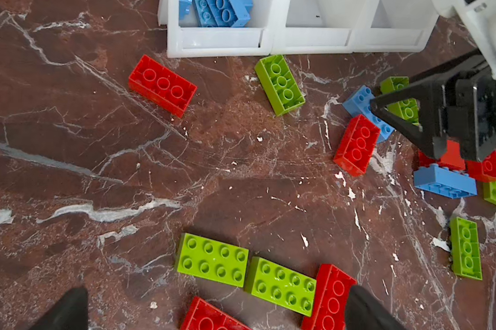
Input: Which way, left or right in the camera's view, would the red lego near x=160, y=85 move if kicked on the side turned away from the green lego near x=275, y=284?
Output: right
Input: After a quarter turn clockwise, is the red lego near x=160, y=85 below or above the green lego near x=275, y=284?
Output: above
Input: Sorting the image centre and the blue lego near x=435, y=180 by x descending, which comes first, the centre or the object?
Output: the object
